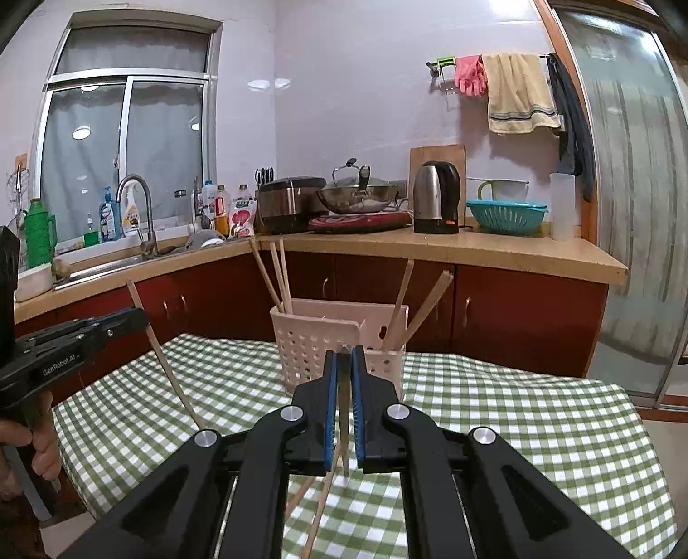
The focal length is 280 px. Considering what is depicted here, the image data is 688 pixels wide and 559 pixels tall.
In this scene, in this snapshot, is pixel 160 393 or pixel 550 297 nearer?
pixel 160 393

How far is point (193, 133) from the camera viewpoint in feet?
4.542

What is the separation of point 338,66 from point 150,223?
1.285 metres

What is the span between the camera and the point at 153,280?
0.706 meters

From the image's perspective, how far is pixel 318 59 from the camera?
4.248 ft

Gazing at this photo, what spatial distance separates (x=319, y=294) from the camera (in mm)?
898

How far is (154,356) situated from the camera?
20.89 inches

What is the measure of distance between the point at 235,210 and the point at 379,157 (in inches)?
29.36

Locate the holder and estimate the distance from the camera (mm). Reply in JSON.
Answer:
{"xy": [313, 341], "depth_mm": 359}

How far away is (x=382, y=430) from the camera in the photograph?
6.9cm

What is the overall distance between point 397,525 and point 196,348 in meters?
0.566

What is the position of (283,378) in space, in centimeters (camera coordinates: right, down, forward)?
(-10.8, 17.4, 46.3)

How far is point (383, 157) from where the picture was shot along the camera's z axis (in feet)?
4.066

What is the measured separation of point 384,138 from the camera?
1212mm

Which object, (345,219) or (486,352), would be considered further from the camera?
(345,219)

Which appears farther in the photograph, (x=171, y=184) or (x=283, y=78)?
(x=283, y=78)

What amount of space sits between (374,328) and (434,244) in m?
0.325

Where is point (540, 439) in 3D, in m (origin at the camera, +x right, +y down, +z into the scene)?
(0.259, 0.206, 0.249)
